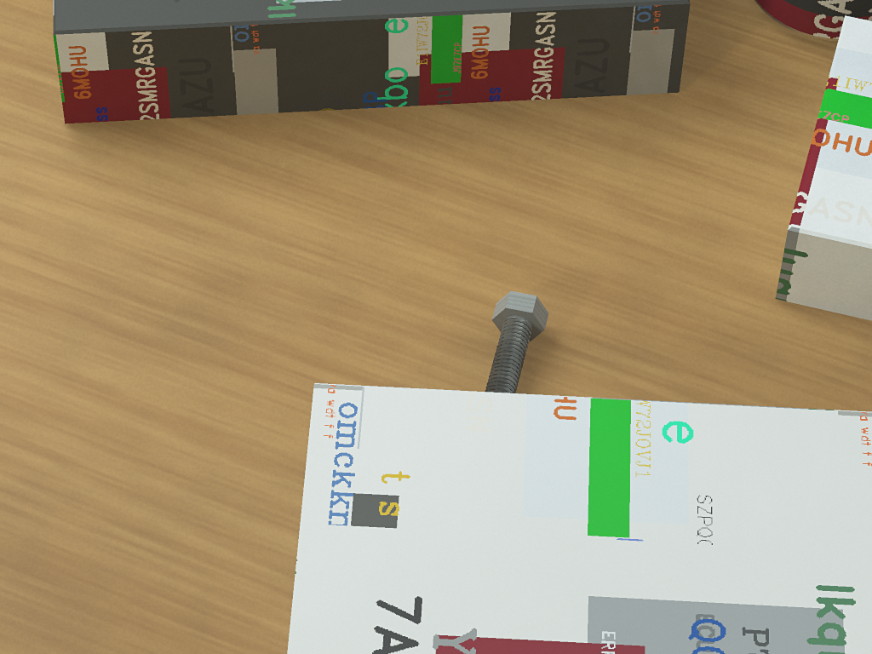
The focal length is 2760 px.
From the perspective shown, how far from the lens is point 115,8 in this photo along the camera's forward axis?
2.495 ft

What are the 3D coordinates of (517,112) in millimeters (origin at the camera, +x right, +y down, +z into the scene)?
(23, -61, 790)

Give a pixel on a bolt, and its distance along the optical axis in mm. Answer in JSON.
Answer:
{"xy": [514, 338], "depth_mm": 728}

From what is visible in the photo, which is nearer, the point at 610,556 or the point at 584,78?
the point at 610,556

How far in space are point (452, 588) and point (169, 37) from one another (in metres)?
0.192

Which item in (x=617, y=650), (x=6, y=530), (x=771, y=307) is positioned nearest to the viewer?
(x=617, y=650)

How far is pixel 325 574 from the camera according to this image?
65.8cm

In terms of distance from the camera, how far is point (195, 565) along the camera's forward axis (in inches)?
27.30

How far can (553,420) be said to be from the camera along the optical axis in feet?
2.255

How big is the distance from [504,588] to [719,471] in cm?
6.4

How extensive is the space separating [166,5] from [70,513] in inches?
5.89

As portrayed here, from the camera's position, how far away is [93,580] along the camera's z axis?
27.18 inches

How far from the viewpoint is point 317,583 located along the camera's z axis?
2.154 feet

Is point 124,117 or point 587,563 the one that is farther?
point 124,117

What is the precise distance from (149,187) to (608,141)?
131mm

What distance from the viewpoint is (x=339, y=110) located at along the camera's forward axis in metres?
0.790

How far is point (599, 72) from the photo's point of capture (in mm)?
786

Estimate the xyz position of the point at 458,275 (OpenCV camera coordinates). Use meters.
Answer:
(0.006, -0.014, 0.753)
